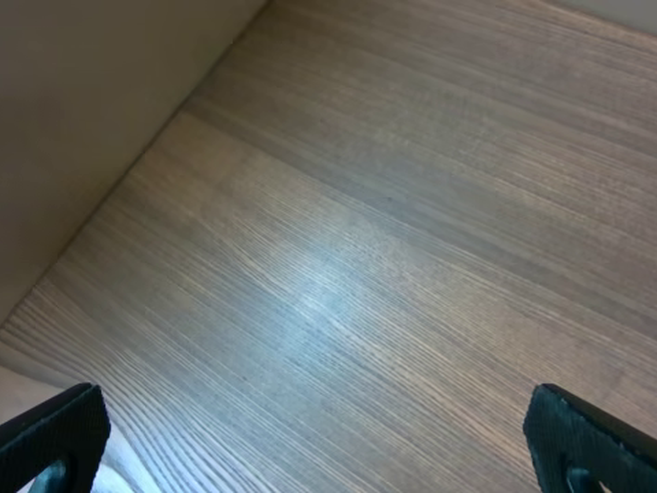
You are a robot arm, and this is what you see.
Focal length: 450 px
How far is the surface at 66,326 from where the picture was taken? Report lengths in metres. 0.419 metres
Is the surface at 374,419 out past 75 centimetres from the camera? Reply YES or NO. NO
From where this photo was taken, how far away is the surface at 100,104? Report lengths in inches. 15.6 inches
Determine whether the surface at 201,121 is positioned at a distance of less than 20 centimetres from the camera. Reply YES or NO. NO
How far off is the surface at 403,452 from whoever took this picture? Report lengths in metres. 0.331 metres
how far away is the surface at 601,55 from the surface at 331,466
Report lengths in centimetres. 42.6 centimetres
